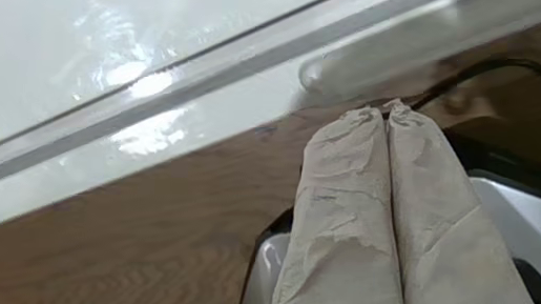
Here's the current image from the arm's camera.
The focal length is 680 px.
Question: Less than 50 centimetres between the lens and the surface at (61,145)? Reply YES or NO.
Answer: YES

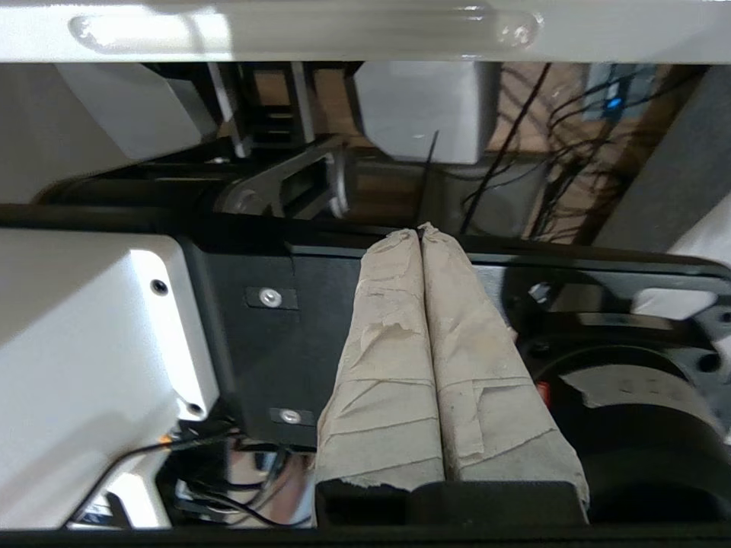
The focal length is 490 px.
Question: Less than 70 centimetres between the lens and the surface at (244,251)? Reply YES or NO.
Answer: YES

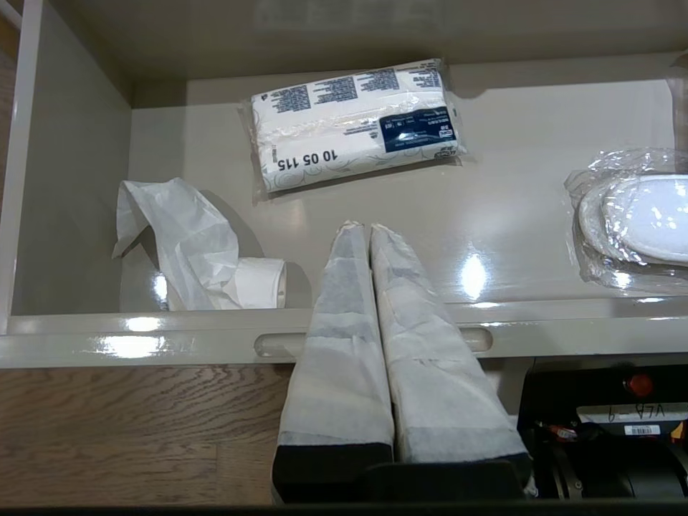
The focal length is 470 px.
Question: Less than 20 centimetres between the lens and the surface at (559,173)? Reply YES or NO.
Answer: NO

